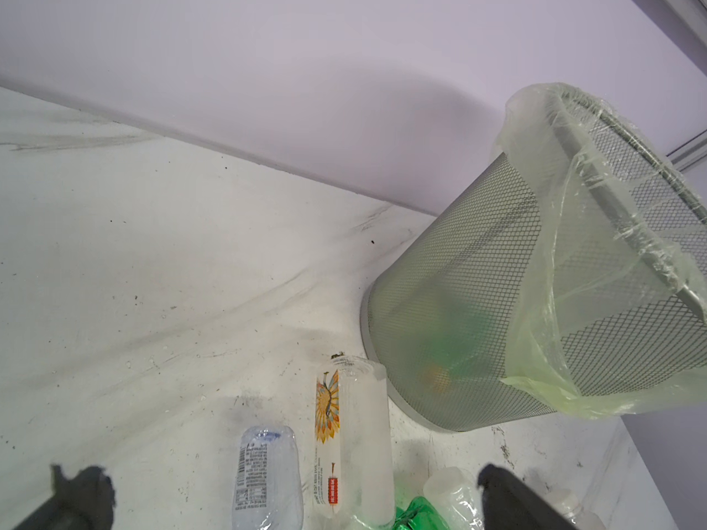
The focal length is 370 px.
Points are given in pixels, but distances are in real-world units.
<question>Any idea how far the point at x=173, y=152 is from the point at x=553, y=445? Answer in a sentence.</question>
<answer>Measured point to point, the point at x=173, y=152 and the point at x=553, y=445 are 0.646 m apart.</answer>
<question>Along the viewing direction, how far away is the point at x=173, y=152? Answer in a sentence.</question>
<answer>In this image, the depth of the point at x=173, y=152 is roughly 0.443 m.</answer>
<question>Compare the point at x=359, y=52 with the point at x=553, y=445: which one is closer to the camera? Answer in a sentence.</question>
<answer>For the point at x=359, y=52 versus the point at x=553, y=445, closer to the camera is the point at x=359, y=52.</answer>
<question>Say how far the point at x=296, y=333 is from the point at x=116, y=297. Answer in a sentence.</question>
<answer>As the crow flies, the point at x=296, y=333 to the point at x=116, y=297 is 0.187 m.</answer>
<question>How much is the distance from the point at x=359, y=52 to the point at x=123, y=338? Answer in a sentence.</question>
<answer>distance from the point at x=359, y=52 to the point at x=123, y=338 is roughly 0.402 m</answer>
<question>distance from camera to the point at x=123, y=338? Answer in a sentence.</question>
<answer>Looking through the camera, the point at x=123, y=338 is about 0.305 m away.</answer>
